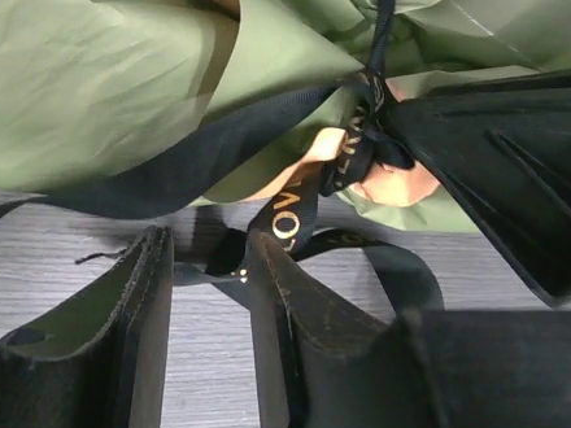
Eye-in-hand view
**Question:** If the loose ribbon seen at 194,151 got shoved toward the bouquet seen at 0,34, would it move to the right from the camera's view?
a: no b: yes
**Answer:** a

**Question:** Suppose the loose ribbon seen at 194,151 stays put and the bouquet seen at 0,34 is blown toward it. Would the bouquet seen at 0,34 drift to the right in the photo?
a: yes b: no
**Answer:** a

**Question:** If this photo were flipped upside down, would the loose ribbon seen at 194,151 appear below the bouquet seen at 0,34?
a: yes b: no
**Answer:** b

